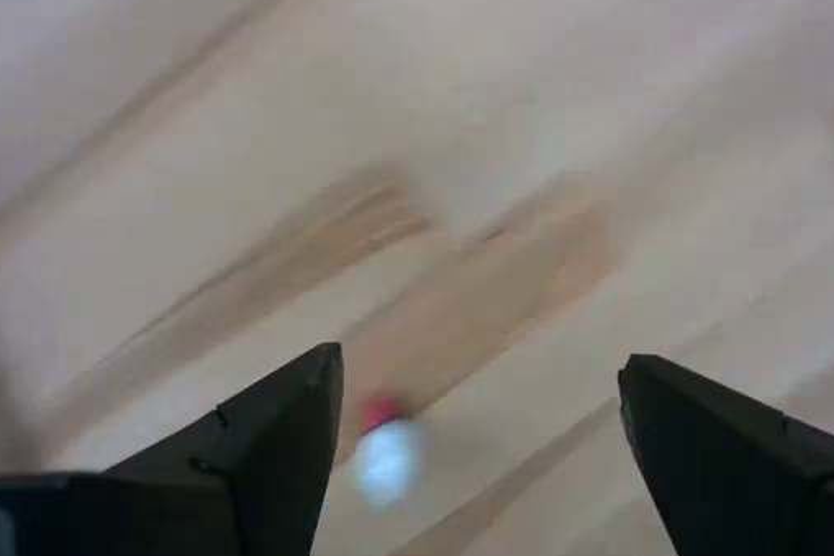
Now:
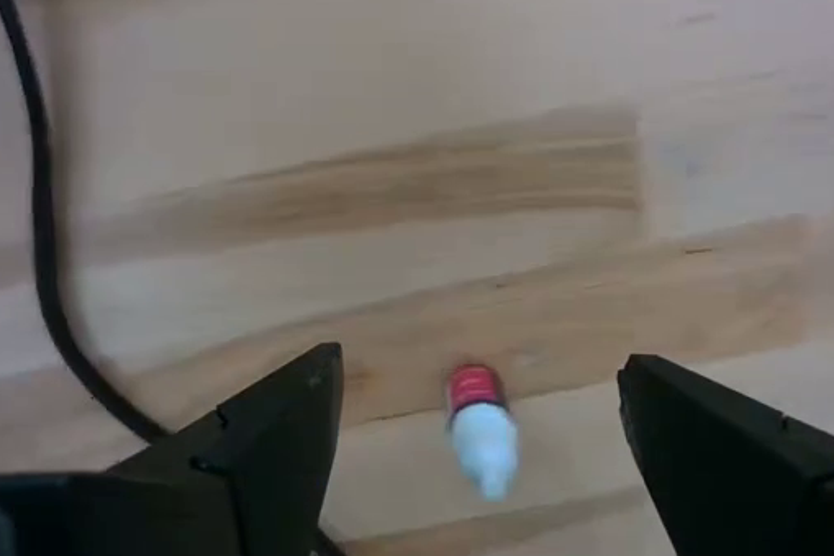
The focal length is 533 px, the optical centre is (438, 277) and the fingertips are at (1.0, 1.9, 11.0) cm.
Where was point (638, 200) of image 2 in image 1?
[428, 219]
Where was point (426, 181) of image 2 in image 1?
[271, 275]
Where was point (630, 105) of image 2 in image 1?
[383, 154]
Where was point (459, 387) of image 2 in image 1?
[363, 420]
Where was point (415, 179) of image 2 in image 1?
[260, 278]
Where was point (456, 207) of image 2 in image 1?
[301, 285]
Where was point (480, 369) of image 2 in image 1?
[378, 398]
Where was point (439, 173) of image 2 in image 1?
[277, 265]
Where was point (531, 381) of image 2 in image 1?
[432, 387]
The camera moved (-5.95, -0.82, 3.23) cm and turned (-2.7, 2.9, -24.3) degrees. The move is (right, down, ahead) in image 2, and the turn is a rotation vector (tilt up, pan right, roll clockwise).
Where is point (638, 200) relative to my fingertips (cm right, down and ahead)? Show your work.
Same point in image 1: (428, 219)
Lens distortion: small
With the camera's turn undone = (428, 219) rotated by (2.7, -2.9, 24.3) degrees = (432, 189)
Parallax in x = 432 − 638 = -206 px
Pixels from centre = 432 − 438 = -6 px
Depth = (focal length × move right − pixels from centre × move ahead) ÷ parallax = (533 × (-5.95) − (-6) × 3.23) ÷ (-206) = (-3171.35 − (-19.38)) ÷ (-206) = -3151.97 ÷ (-206) = 15.3 cm
Right of the camera = (x − centre x) × depth ÷ focal length = (638 − 438) × 15.3 ÷ 533 = 5.7 cm
Down from the camera = (y − centre y) × depth ÷ focal length = (200 − 277) × 15.3 ÷ 533 = -2.2 cm
From the fingertips = (right, down, depth) − fingertips = (5.7, -2.2, 15.3) − (1.0, 1.9, 11.0) = (4.7, -4.1, 4.3) cm
If I closed now, would that point be between the fingertips? no
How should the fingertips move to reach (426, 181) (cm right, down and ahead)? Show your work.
Same point in image 1: (271, 275)
Lens distortion: small
With the camera's turn undone = (271, 275) rotated by (2.7, -2.9, 24.3) degrees = (262, 175)
Parallax in x = 262 − 426 = -164 px
Pixels from centre = 262 − 438 = -176 px
Depth = (focal length × move right − pixels from centre × move ahead) ÷ parallax = (533 × (-5.95) − (-176) × 3.23) ÷ (-164) = (-3171.35 − (-568.48)) ÷ (-164) = -2602.87 ÷ (-164) = 15.9 cm
Right of the camera = (x − centre x) × depth ÷ focal length = (426 − 438) × 15.9 ÷ 533 = -0.4 cm
Down from the camera = (y − centre y) × depth ÷ focal length = (181 − 277) × 15.9 ÷ 533 = -2.9 cm
From the fingertips = (right, down, depth) − fingertips = (-0.4, -2.9, 15.9) − (1.0, 1.9, 11.0) = (-1.4, -4.8, 4.9) cm
If I closed now, would that point be between the fingertips? no
